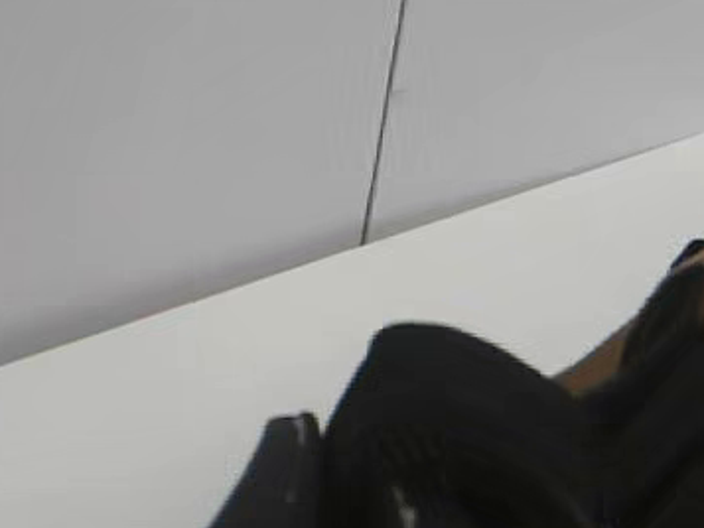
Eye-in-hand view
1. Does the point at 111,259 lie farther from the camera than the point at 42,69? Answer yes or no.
yes
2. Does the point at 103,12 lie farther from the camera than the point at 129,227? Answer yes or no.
no
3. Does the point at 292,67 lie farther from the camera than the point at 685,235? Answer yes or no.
no
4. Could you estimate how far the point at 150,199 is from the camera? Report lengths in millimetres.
480
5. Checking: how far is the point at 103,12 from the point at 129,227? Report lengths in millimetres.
115
